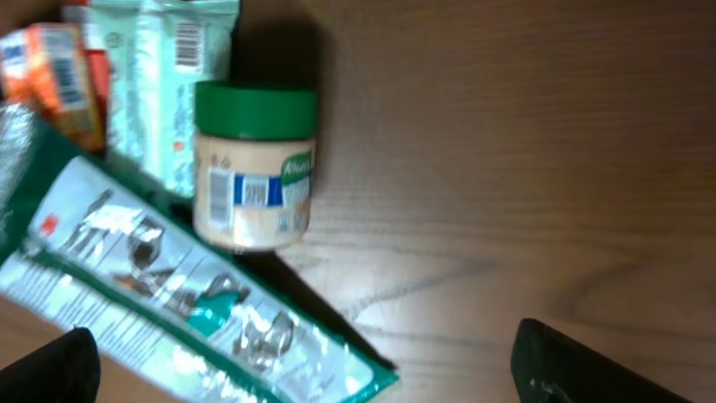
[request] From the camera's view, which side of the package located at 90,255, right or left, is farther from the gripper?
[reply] left
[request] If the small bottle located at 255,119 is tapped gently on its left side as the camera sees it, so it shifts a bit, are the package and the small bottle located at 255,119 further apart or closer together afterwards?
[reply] further apart
